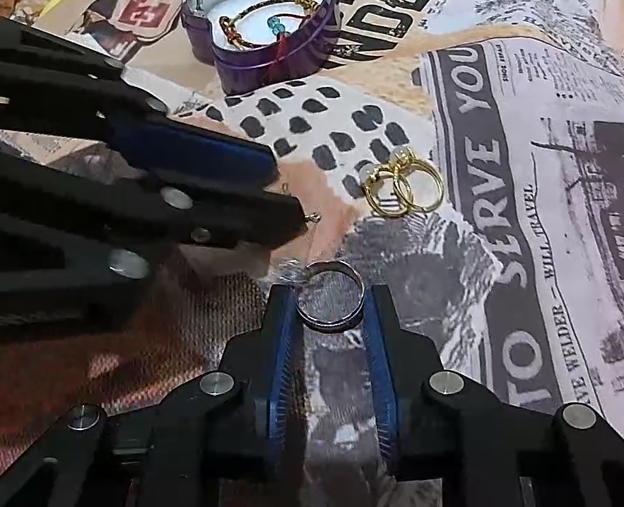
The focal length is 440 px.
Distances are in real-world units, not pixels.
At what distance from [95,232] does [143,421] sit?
0.138 ft

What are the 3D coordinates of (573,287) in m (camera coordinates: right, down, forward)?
(0.096, 0.015, 0.141)

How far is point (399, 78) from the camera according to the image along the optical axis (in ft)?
0.590

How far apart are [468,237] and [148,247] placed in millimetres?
105

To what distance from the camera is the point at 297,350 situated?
0.118 metres

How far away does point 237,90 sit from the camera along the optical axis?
0.756 ft

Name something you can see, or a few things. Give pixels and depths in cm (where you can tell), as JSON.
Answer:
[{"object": "purple heart-shaped tin", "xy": [280, 66], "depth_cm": 21.8}, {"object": "silver ring", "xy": [330, 295]}]

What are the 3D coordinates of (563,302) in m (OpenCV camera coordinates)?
(0.088, 0.020, 0.136)

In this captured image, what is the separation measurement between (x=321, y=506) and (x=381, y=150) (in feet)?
0.413

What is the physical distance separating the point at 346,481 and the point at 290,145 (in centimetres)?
12.0

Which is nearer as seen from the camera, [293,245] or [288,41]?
[293,245]

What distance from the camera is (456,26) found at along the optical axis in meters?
0.238

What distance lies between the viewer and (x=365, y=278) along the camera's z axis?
0.133m

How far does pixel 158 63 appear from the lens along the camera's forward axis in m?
0.265

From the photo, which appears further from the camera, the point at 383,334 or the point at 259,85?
the point at 259,85

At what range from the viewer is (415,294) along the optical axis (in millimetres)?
130

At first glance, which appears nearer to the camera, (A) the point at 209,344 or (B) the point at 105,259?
(B) the point at 105,259

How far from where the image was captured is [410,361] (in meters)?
0.090
